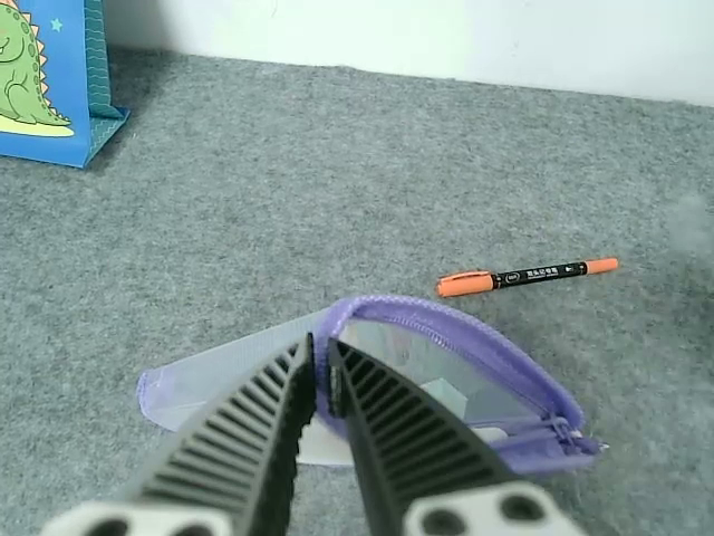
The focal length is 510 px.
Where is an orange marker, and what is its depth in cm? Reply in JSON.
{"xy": [470, 281], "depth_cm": 30.0}
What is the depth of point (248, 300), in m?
0.301
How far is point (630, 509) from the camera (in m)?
0.271
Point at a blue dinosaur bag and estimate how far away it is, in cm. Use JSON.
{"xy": [58, 114], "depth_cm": 30.9}
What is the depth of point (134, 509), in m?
0.077
